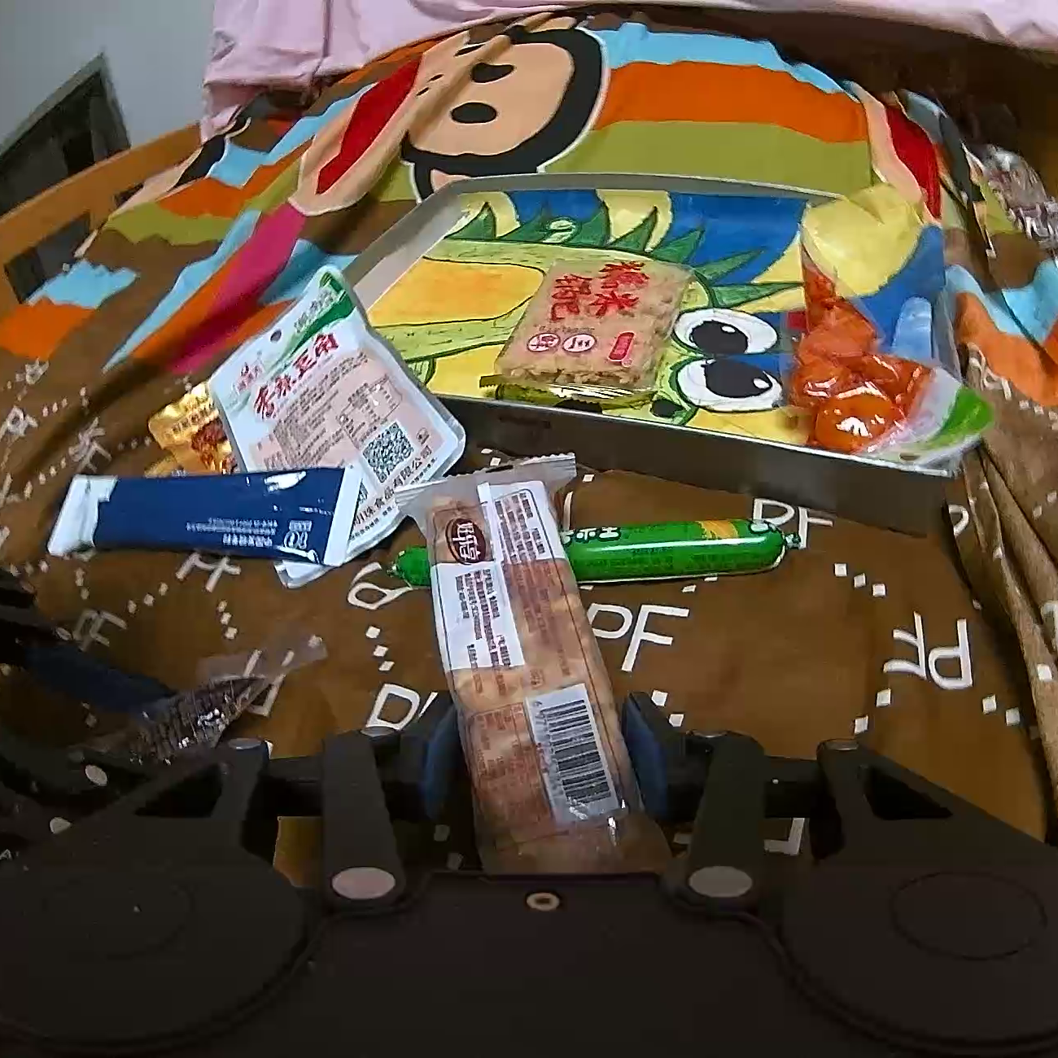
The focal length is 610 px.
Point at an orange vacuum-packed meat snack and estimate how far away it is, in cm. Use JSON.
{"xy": [557, 798], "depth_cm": 11.0}
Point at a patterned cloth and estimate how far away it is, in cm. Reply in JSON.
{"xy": [1008, 655], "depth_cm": 13.8}
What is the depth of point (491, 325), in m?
0.333
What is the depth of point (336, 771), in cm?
8.0
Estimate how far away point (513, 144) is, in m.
0.432
